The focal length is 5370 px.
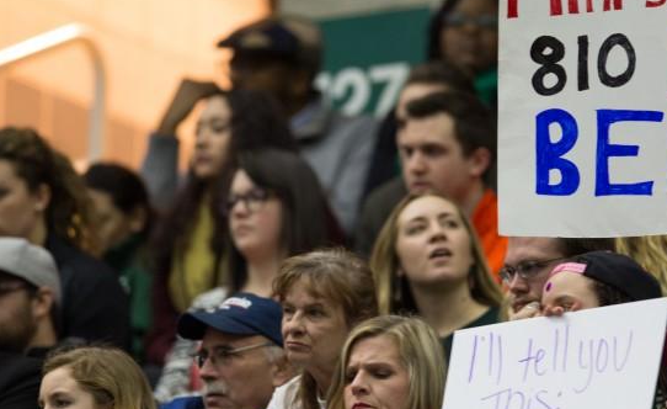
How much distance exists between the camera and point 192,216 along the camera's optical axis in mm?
23125

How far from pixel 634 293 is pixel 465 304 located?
132 inches

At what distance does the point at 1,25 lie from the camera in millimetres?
33627

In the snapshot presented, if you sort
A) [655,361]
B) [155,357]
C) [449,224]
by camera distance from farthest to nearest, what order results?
[155,357], [449,224], [655,361]

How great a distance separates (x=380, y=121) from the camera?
24.8m

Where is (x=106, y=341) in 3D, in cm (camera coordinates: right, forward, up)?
(-87, 2064, -53)

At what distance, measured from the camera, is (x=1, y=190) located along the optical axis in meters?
21.9

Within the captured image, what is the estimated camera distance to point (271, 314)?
18312 mm

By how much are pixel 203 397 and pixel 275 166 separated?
3099 mm

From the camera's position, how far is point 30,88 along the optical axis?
32.8 metres

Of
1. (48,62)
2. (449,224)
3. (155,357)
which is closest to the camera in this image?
(449,224)

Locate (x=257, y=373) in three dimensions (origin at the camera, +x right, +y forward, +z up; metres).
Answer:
(-0.26, 18.16, -0.57)

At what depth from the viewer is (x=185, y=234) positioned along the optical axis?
2309cm

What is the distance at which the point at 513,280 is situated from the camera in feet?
56.5

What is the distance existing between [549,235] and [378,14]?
12.4m

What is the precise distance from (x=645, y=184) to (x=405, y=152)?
5.22 m

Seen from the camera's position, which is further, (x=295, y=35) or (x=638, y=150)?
(x=295, y=35)

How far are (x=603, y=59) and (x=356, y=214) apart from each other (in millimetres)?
7722

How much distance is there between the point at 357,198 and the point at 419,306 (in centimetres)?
519

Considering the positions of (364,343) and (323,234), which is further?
(323,234)

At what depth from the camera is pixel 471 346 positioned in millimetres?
15890

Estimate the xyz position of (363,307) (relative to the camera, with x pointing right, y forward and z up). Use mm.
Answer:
(99, 17671, -338)

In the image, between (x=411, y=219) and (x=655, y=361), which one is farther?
(x=411, y=219)
